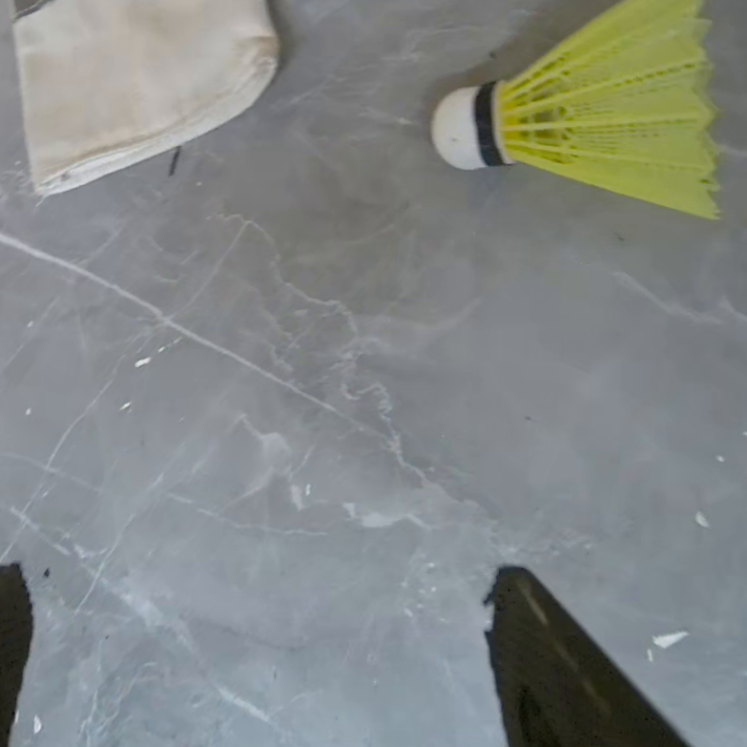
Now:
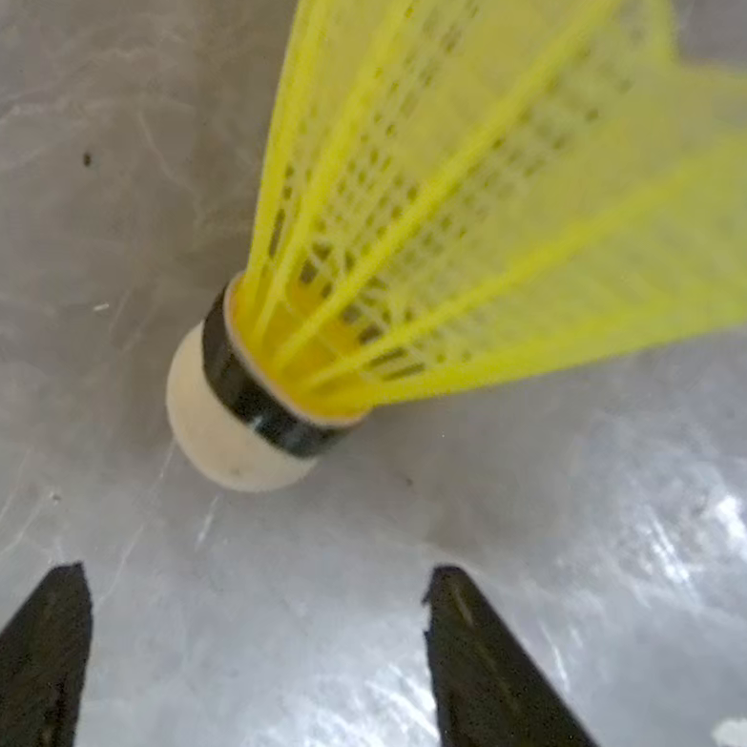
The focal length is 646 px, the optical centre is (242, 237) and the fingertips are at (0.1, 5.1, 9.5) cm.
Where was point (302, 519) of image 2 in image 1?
[555, 247]
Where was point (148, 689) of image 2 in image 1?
[438, 319]
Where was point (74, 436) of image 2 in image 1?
[441, 182]
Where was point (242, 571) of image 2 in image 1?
[512, 267]
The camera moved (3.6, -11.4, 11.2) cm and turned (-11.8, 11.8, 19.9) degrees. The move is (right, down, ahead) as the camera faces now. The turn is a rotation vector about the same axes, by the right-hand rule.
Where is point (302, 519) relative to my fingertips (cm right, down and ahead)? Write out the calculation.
Same point in image 1: (555, 247)
Lens distortion: small
Without the rotation = (555, 247) rotated by (11.8, -11.8, -19.9) degrees = (376, 37)
Shift in y = 37 - 519 = -482 px
Pixels from centre = 37 - 237 = -200 px
Depth = (focal length * move down - pixels from centre * move ahead) / shift = (646 * (-11.4) - (-200) * 11.2) / (-482) = (-7364.4 - (-2240)) / (-482) = -5124.4 / (-482) = 10.6 cm
Right of the camera: about 1.0 cm
Down from the camera: about 4.3 cm
Offset = (right, down, depth) - fingertips = (1.0, 4.3, 10.6) - (0.1, 5.1, 9.5) = (0.9, -0.8, 1.1) cm
Between the fingers? maybe
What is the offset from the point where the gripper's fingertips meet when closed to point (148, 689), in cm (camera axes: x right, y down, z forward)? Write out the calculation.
Same point in image 1: (438, 319)
Lens distortion: small
Without the rotation = (438, 319) rotated by (11.8, -11.8, -19.9) degrees = (295, 140)
Shift in y = 140 - 689 = -549 px
Pixels from centre = 140 - 237 = -97 px
Depth = (focal length * move down - pixels from centre * move ahead) / shift = (646 * (-11.4) - (-97) * 11.2) / (-549) = (-7364.4 - (-1086.4)) / (-549) = -6278 / (-549) = 11.4 cm
Right of the camera: about -1.7 cm
Down from the camera: about 7.5 cm
Offset = (right, down, depth) - fingertips = (-1.7, 7.5, 11.4) - (0.1, 5.1, 9.5) = (-1.8, 2.4, 1.9) cm
Between the fingers? no
